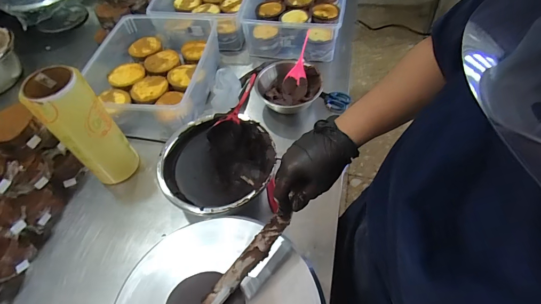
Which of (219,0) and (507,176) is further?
(219,0)

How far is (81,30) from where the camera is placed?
1.147 meters

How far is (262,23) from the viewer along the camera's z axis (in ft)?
2.820

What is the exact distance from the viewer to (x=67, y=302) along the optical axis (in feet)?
1.854

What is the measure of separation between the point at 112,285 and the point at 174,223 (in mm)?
152

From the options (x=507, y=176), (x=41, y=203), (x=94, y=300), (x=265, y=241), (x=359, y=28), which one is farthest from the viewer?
(x=359, y=28)

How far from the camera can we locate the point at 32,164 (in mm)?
616

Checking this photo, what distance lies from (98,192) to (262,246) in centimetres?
46.4

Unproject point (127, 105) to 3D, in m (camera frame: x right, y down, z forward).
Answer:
(-0.305, -0.099, 0.666)

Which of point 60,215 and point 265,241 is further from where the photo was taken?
point 60,215

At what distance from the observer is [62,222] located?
2.180 feet

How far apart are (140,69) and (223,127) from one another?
0.352 meters

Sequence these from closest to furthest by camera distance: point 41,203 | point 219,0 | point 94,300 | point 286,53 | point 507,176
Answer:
point 507,176 < point 94,300 < point 41,203 < point 286,53 < point 219,0

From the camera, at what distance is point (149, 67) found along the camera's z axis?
0.832m

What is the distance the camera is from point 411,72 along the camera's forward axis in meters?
0.409

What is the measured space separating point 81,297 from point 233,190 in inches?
13.50

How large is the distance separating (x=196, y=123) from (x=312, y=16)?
1.644 ft

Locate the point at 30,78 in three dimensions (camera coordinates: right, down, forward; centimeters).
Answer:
(-40.9, -12.5, 53.2)

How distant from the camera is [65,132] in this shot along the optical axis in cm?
55.7

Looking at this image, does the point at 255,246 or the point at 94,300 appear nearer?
the point at 255,246

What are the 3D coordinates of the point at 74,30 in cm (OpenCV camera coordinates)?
(-70.3, -43.7, 111.8)

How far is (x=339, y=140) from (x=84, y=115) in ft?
1.486

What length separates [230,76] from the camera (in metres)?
0.761
